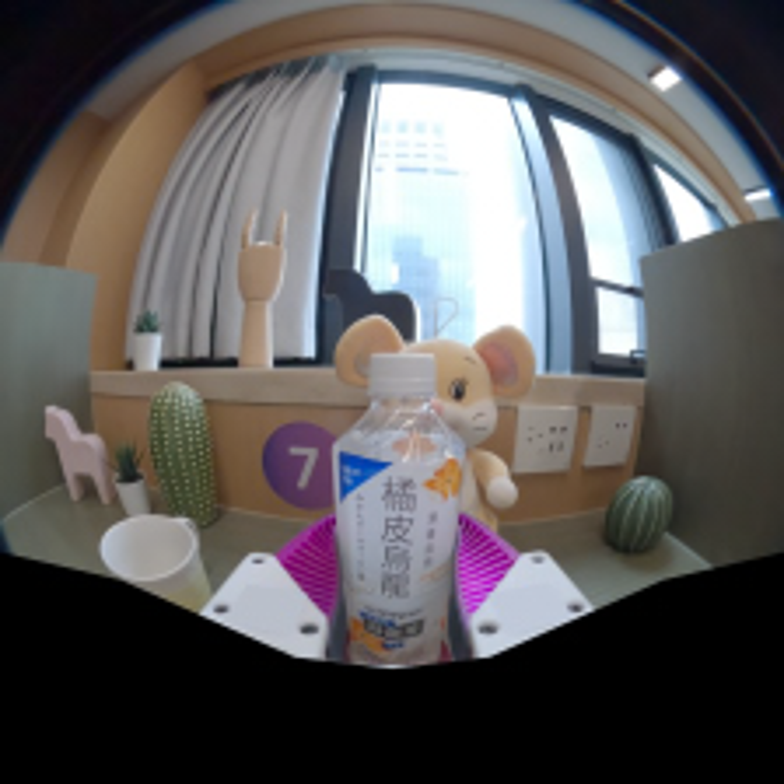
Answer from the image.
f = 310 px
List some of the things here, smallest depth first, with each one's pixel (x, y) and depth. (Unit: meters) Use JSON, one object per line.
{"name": "mouse plush toy", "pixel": [502, 362], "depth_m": 0.276}
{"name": "tall green cactus", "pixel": [176, 428], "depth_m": 0.281}
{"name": "white wall socket", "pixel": [610, 428], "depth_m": 0.351}
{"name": "white wall socket", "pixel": [544, 442], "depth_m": 0.355}
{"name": "small potted plant", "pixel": [148, 327], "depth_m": 0.372}
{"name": "wooden hand model", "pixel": [260, 264], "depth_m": 0.436}
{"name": "white curtain", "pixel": [267, 169], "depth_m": 0.626}

